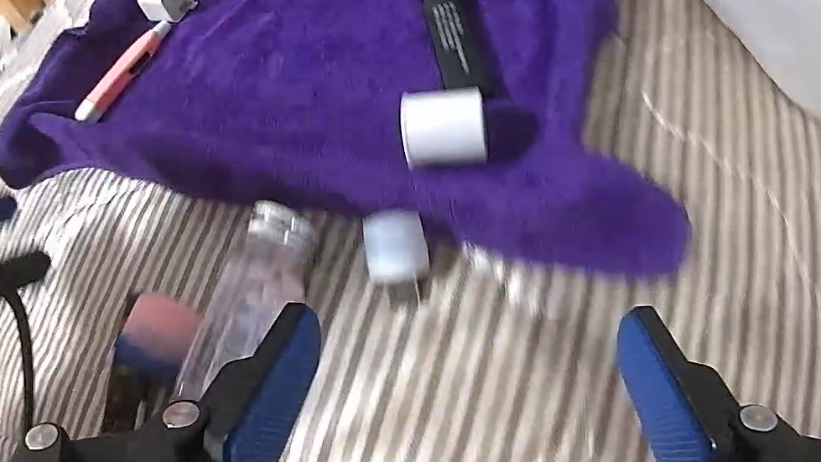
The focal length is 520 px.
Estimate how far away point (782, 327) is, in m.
0.171
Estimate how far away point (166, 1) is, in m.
0.288
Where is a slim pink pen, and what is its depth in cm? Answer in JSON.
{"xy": [121, 75], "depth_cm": 27.4}
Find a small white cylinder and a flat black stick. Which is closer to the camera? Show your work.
Small white cylinder: at (444, 129), depth ≈ 20.0 cm
Flat black stick: at (458, 45), depth ≈ 24.0 cm
Comparison: 20.0 < 24.0
Closer to the camera: small white cylinder
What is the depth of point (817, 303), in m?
0.173
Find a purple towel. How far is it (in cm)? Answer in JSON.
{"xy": [326, 104], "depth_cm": 24.7}
